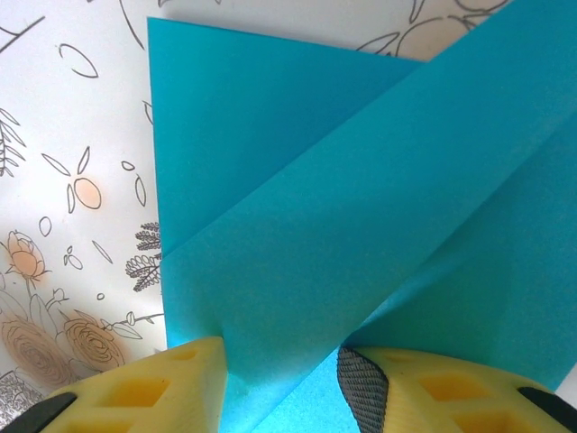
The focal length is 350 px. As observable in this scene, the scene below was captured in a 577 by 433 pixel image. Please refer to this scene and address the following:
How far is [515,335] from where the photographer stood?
0.227 feet

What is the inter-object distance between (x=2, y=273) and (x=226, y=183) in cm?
11.1

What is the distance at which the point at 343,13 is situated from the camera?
0.057 meters

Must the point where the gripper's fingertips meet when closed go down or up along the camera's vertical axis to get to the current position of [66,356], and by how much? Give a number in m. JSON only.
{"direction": "down", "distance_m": 0.020}

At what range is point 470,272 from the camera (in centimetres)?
6.7

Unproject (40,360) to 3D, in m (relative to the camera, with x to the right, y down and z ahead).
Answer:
(-0.107, 0.061, 0.148)

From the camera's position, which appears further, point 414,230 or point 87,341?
point 87,341

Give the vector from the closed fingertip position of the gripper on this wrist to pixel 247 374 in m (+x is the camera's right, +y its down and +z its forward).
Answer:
(-0.013, 0.007, 0.000)

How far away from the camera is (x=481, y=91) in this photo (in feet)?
0.176

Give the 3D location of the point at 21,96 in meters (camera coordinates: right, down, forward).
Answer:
(-0.069, -0.030, 0.088)

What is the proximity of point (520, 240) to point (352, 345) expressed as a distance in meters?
0.043

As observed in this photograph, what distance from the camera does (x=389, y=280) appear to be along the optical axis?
0.070m

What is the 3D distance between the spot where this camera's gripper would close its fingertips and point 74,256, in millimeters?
74

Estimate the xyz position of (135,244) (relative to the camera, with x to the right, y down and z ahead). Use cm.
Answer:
(-4.3, 0.8, 9.7)

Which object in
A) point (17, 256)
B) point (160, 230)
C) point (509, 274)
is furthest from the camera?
point (17, 256)

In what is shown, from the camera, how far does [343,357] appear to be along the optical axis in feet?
0.273

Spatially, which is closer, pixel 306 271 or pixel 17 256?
pixel 306 271

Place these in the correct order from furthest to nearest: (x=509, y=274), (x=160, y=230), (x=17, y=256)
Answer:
1. (x=17, y=256)
2. (x=160, y=230)
3. (x=509, y=274)

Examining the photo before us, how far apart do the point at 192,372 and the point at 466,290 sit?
56mm

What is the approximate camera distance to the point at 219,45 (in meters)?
0.064

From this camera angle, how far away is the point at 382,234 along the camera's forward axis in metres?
0.067

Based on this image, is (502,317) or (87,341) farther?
(87,341)

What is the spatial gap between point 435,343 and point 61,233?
0.355 feet

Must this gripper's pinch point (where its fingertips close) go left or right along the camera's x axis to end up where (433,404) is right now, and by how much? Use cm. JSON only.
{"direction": "right", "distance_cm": 2.2}

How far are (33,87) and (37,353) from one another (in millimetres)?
116

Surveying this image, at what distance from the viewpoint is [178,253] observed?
8.8 centimetres

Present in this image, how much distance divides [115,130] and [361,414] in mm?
88
